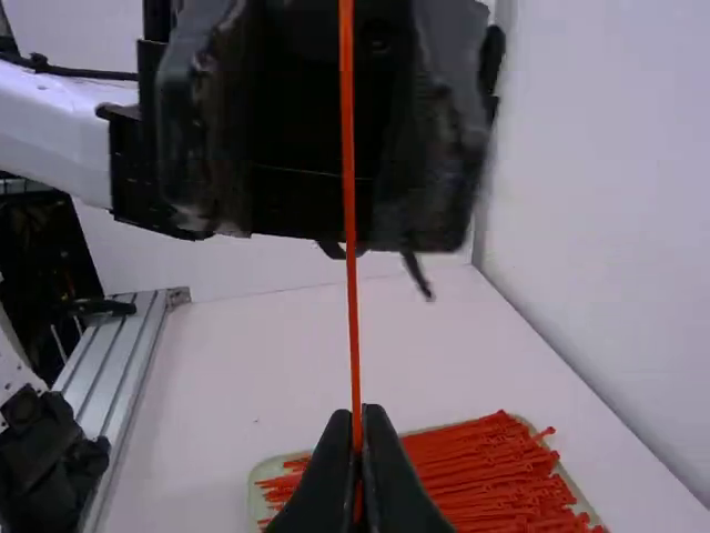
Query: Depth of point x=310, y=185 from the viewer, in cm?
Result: 12.5 centimetres
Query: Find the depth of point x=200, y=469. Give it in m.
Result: 0.540 metres
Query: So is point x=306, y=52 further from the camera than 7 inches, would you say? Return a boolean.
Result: False
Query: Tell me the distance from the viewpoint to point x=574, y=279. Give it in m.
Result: 0.691 metres
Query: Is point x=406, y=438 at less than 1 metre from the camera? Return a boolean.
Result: True
